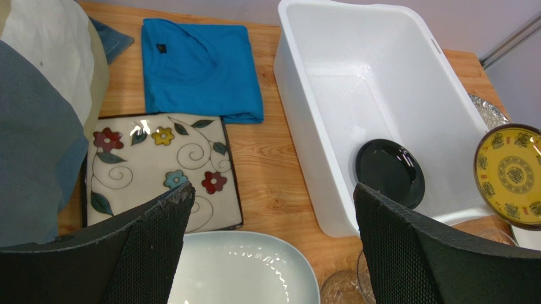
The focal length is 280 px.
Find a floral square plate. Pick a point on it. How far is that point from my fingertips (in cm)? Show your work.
Where the fingertips would meet: pixel (272, 189), depth: about 14.9 cm
Floral square plate: pixel (159, 167), depth: about 43.5 cm
Ahead = object depth - fingertip depth = 43.5 - 14.9 = 28.6 cm
Right of the fingertips: about -18.2 cm
Down from the fingertips: about 0.2 cm
Total distance = sqrt(ahead^2 + right^2 + down^2) = sqrt(28.6^2 + (-18.2)^2 + 0.2^2) = 33.9 cm
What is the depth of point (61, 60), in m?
0.29
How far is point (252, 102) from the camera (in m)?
0.52
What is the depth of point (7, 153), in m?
0.23
